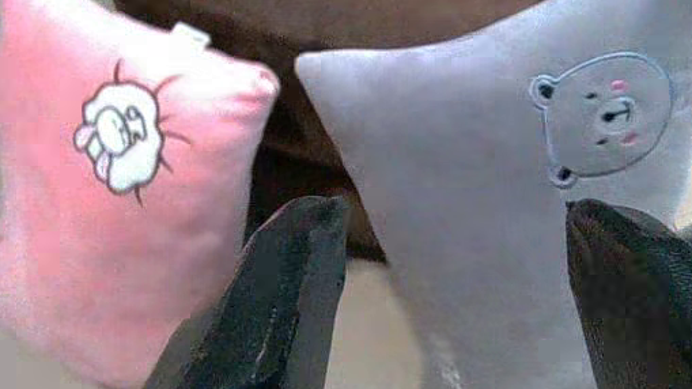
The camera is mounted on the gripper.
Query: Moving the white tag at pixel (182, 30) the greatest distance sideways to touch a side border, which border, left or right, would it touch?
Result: right
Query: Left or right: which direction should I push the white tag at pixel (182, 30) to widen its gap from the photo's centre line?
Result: left
